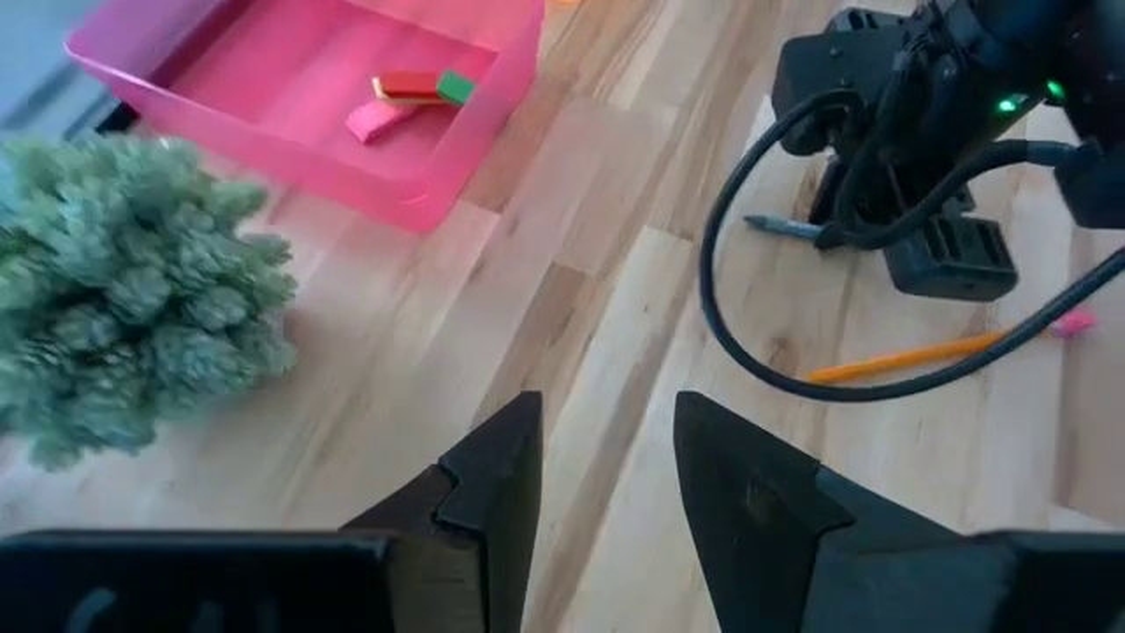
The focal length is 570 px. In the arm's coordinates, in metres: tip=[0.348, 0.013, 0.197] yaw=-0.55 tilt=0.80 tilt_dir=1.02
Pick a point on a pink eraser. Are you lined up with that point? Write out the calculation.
Pink eraser: pixel (377, 115)
Going straight down, the gripper lands at: (587, 532)
Gap right in the picture ≈ -0.145 m
Gap up in the picture ≈ 0.275 m
Picture right, in the arm's axes = (cos(yaw), sin(yaw)) = (cos(-0.55), sin(-0.55)) = (0.853, -0.523)
Picture up, in the arm's axes = (-sin(yaw), cos(yaw)) = (0.523, 0.853)
Move = gap right × picture right + gap up × picture up = -0.145 × (0.853, -0.523) + 0.275 × (0.523, 0.853) = (0.020, 0.310) m
New position = tip + move = (0.348, 0.013) + (0.020, 0.310) = (0.368, 0.323) m
Length of the move = √(0.020² + 0.310²) = 0.311 m
Lined up (within 0.02 m)? 0.311 ≥ 0.02, so no
